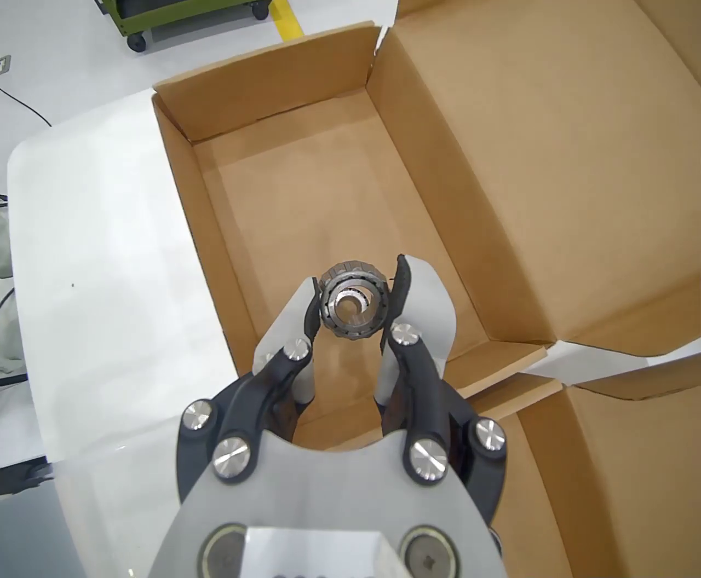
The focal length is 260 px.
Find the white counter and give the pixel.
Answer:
(99,218)

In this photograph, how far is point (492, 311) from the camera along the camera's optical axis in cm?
22.5

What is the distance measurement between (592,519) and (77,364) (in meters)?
0.456

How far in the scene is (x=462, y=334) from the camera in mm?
239

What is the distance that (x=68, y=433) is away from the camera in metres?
0.215

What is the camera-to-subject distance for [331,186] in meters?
0.260

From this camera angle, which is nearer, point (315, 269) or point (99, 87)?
point (315, 269)

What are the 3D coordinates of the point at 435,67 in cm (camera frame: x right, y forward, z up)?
(7.5, 20.6, 17.1)

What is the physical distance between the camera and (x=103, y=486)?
0.682ft

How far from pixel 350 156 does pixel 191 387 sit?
0.267 m

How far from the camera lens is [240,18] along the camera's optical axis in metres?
1.001

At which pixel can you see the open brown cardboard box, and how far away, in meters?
(181, 180), 0.201 meters

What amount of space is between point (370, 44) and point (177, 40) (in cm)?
125.7

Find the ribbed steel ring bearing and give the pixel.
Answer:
(351, 325)

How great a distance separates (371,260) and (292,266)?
75mm

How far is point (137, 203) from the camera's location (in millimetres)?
257

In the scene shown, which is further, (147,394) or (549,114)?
(147,394)

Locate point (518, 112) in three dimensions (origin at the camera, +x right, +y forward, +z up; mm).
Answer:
(133, 189, 124)

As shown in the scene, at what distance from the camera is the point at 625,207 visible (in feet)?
0.552

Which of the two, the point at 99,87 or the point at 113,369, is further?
the point at 99,87
